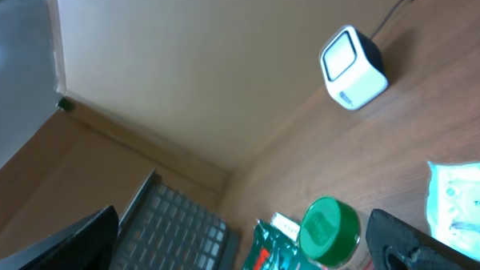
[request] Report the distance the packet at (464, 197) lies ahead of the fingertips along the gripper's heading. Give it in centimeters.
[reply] 9.1 cm from the fingertips.
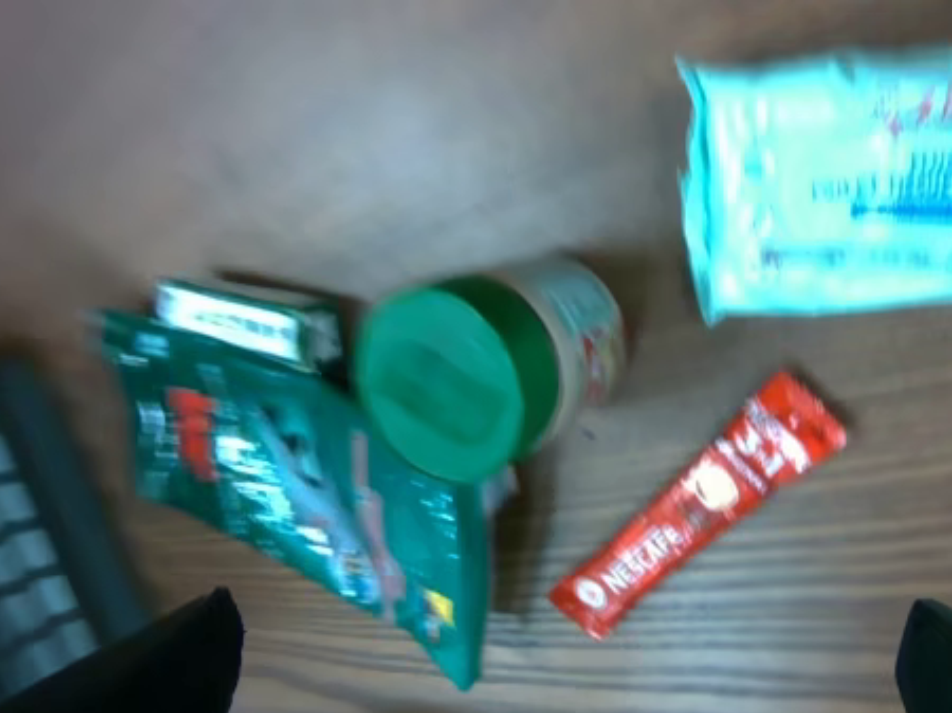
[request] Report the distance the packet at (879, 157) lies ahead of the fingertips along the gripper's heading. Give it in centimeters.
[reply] 12.6 cm from the fingertips.
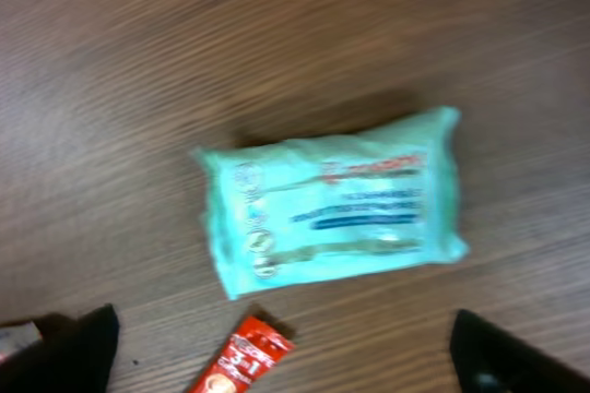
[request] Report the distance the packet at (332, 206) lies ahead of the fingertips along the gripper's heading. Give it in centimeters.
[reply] 7.1 cm from the fingertips.
